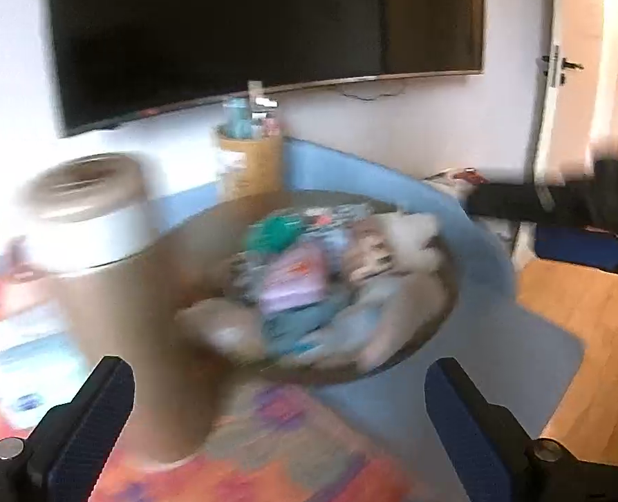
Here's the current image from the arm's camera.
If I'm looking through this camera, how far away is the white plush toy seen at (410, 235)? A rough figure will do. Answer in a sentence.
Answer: Seen from the camera, the white plush toy seen at (410, 235) lies at a depth of 38 cm.
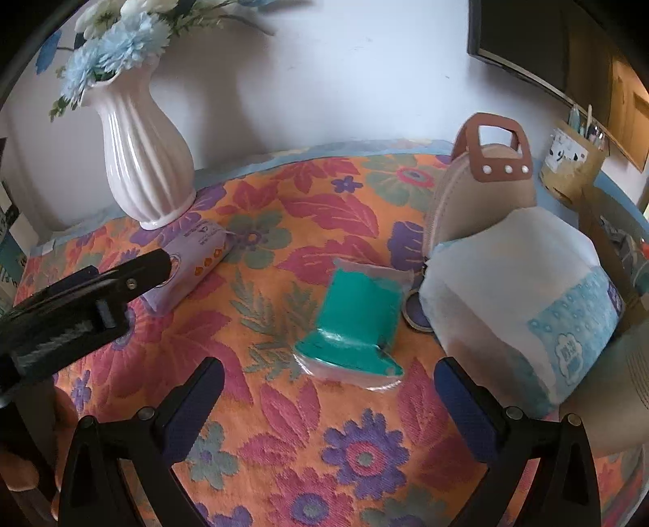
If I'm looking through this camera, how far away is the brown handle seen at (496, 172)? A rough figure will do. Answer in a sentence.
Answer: Seen from the camera, the brown handle seen at (496, 172) lies at a depth of 11 cm.
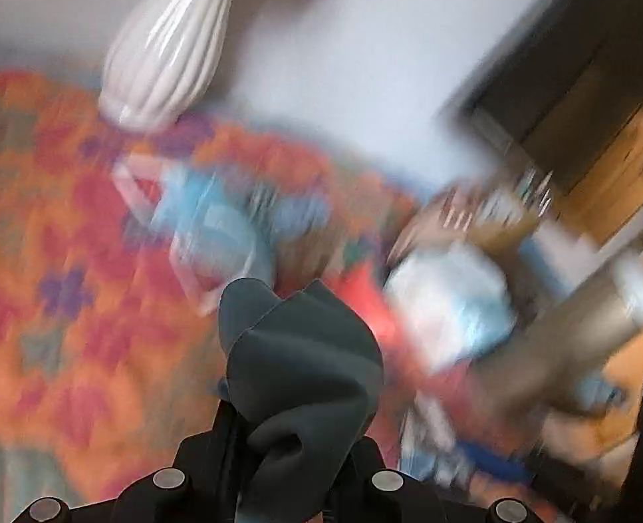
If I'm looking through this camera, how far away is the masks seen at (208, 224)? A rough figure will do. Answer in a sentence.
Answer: Seen from the camera, the masks seen at (208, 224) lies at a depth of 22 cm.
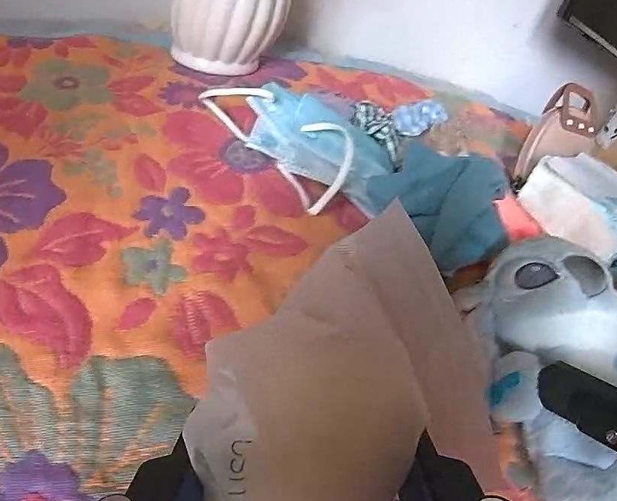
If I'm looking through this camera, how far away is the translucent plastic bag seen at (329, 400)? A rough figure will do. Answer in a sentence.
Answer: Seen from the camera, the translucent plastic bag seen at (329, 400) lies at a depth of 9 cm.
